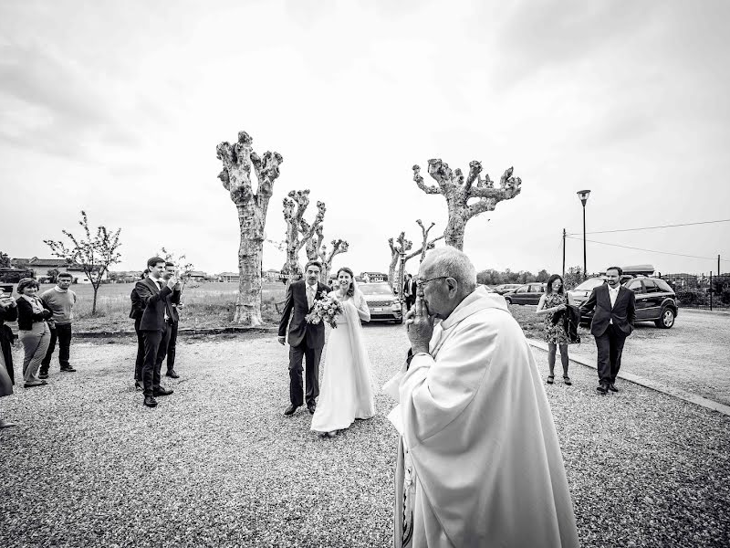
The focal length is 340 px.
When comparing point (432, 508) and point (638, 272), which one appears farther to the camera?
point (638, 272)

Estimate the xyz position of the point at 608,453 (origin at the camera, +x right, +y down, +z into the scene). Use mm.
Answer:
(2584, 1908, 3595)

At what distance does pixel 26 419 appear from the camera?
4.45 meters

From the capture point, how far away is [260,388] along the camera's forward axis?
19.0 feet

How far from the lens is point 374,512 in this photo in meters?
2.69

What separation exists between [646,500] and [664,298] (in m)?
13.3

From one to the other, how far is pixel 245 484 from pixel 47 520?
1443 millimetres

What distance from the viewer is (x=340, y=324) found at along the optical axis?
4.53 meters

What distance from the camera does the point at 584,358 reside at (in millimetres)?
7791

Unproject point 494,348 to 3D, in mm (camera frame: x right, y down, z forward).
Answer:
(548, 317, 1435)

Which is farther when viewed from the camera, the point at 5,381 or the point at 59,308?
the point at 59,308

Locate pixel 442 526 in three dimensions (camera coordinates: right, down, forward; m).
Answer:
(0.34, 1.11, 1.48)

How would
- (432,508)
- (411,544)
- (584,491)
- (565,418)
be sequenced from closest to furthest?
(432,508) < (411,544) < (584,491) < (565,418)

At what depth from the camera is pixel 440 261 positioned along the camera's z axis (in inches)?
70.3

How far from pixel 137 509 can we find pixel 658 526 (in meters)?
4.04

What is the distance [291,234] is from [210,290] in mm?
21522

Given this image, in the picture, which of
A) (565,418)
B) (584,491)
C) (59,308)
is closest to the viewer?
(584,491)

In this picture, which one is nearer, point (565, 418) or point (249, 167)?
point (565, 418)

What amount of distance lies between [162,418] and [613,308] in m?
7.05

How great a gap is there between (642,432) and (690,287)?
90.7ft

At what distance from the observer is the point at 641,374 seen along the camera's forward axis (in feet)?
21.6

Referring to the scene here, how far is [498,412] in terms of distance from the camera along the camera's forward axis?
1418mm

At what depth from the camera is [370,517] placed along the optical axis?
104 inches
